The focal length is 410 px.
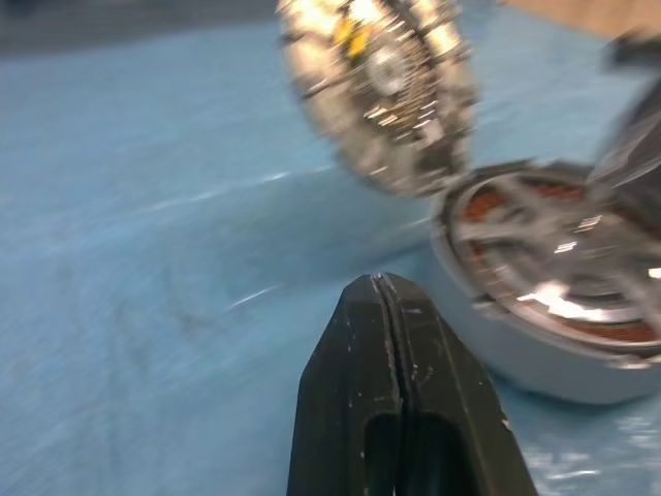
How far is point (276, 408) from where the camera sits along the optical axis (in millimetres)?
132

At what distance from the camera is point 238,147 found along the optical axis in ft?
0.801

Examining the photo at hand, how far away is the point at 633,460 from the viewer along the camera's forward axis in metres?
0.122

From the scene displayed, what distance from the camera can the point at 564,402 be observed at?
0.134 meters

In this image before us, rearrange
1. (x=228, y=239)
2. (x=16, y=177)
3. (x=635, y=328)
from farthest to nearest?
(x=16, y=177), (x=228, y=239), (x=635, y=328)

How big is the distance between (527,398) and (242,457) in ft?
0.311

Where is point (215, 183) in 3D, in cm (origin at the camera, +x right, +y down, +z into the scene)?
(-6.2, -3.6, 21.8)

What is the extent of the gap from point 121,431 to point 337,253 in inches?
4.11

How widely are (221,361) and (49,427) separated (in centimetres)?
5.6

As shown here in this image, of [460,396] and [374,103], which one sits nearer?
[460,396]

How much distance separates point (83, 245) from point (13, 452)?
9.2 centimetres

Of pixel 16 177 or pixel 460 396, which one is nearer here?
pixel 460 396

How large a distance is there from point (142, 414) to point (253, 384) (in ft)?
0.120

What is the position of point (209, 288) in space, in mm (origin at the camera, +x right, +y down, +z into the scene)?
(-50, 16, 167)

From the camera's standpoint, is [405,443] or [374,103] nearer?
[405,443]

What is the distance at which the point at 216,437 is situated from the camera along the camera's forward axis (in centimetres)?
12.5

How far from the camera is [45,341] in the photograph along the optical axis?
14.9 cm

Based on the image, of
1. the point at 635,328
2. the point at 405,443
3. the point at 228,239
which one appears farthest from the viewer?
the point at 228,239

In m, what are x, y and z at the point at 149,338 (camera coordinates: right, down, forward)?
(-0.068, 0.033, 0.150)

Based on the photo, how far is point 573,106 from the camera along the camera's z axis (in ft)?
0.928

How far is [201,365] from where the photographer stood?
143 millimetres

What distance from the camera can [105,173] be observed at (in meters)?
0.226

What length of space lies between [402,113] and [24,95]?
30.0 centimetres
